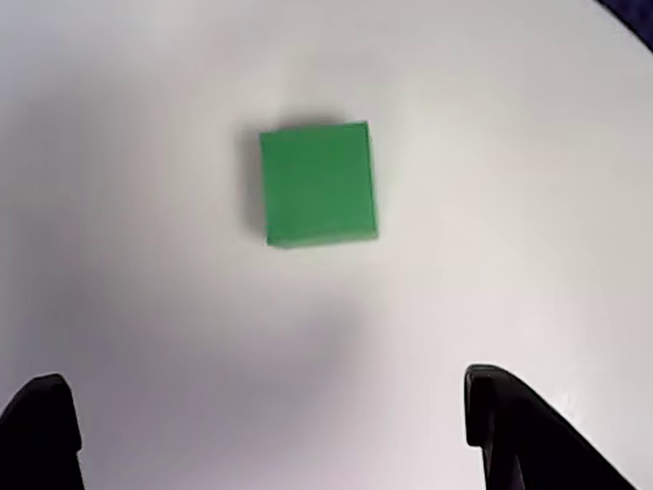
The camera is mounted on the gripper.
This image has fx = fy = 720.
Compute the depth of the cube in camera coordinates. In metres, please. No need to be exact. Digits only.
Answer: 0.14
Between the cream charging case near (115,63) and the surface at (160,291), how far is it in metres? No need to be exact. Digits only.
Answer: Cream charging case not found
